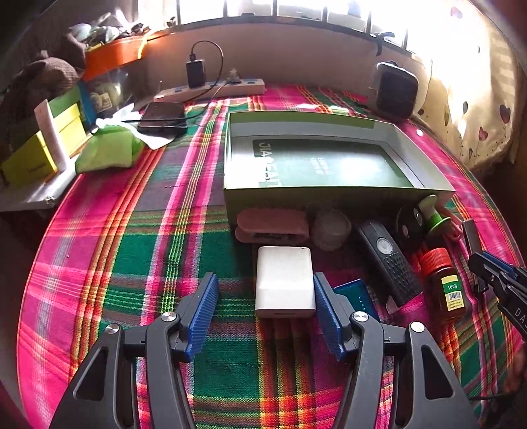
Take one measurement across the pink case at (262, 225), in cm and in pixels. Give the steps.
Physical size: about 4.7 cm
Endpoints: (237, 225), (309, 227)
Size in pixels = sqrt((309 - 237)^2 + (227 - 225)^2) = 72 px
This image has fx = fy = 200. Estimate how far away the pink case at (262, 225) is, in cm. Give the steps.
Distance from the camera = focal length * physical size / size in pixels = 200 * 4.7 / 72 = 13.1 cm
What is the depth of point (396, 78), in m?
0.277
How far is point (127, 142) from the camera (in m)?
0.184
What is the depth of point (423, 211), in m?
0.144
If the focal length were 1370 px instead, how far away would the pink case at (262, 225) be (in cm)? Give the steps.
Distance from the camera = focal length * physical size / size in pixels = 1370 * 4.7 / 72 = 89.4 cm
